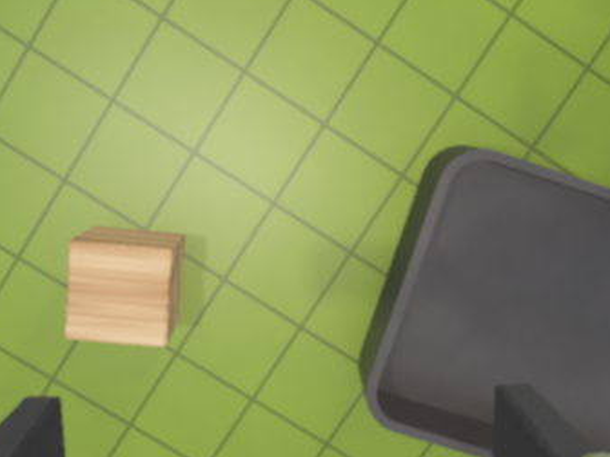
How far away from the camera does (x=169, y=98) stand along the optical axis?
1.284 ft

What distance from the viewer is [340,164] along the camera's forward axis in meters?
0.40

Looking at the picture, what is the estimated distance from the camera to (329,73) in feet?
1.28

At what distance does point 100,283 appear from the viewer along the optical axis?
0.36 m

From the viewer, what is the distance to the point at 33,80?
388mm

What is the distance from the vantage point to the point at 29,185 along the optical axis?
39.7 centimetres

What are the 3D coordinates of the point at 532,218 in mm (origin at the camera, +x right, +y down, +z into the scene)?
(122, -5, 402)

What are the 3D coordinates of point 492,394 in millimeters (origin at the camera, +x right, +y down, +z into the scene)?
(105, 93, 416)

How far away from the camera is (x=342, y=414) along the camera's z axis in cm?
42.0

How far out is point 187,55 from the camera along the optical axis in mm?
388

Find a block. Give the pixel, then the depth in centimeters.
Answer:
(124, 285), 35.7 centimeters
